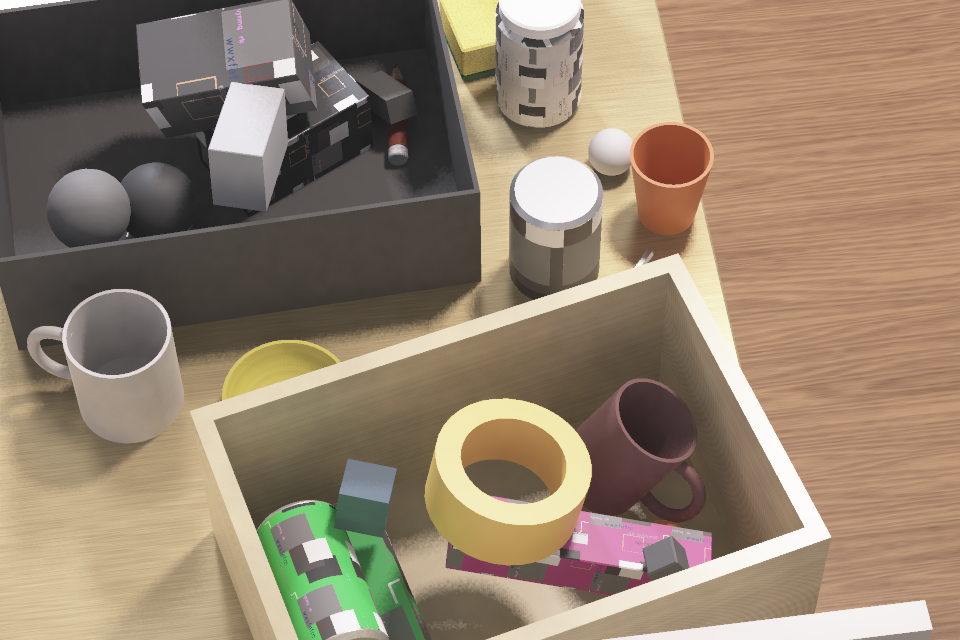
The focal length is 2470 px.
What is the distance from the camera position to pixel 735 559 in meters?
1.687

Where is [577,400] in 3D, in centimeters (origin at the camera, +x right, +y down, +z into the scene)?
(7.6, 6.3, 192.2)

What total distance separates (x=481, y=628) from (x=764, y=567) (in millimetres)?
253

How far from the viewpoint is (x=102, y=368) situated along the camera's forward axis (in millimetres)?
1980

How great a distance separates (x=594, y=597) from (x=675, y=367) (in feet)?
0.610

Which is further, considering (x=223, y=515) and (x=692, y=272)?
(x=692, y=272)

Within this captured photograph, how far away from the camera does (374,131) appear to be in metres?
2.118

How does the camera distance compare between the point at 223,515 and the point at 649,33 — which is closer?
the point at 223,515

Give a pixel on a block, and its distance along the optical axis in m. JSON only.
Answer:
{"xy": [388, 97], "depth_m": 2.077}

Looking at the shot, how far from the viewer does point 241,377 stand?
1954 millimetres

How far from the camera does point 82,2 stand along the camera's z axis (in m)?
2.049

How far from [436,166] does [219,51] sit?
0.736 ft

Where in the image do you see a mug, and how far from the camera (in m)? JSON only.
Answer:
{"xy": [118, 348], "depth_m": 1.975}

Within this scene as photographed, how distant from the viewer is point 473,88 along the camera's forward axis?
214.9 centimetres

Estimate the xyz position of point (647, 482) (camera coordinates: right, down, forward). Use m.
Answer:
(0.123, 0.119, 1.814)

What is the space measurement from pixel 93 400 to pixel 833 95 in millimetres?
1487

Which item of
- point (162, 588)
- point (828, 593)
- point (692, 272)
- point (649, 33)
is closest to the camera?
point (162, 588)

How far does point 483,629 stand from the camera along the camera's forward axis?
184.5 centimetres

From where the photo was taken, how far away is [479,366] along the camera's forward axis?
183.0 cm
